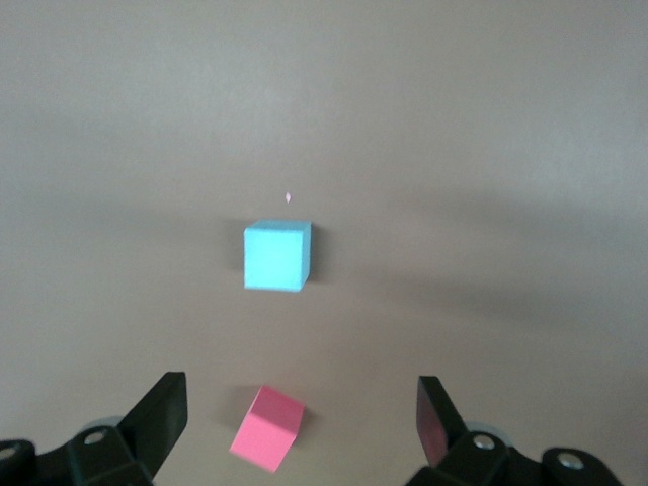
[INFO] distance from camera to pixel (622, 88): 0.381 metres
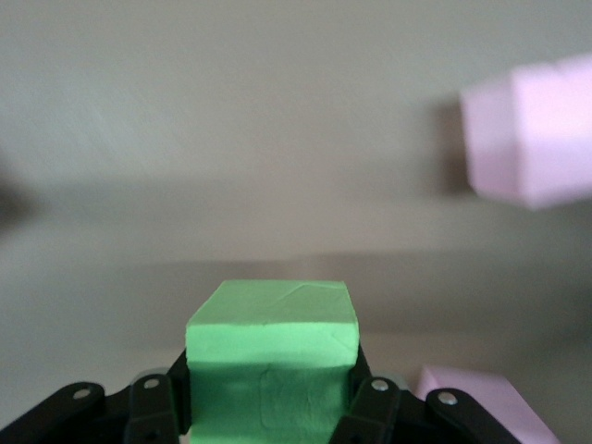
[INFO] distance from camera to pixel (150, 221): 0.245 metres
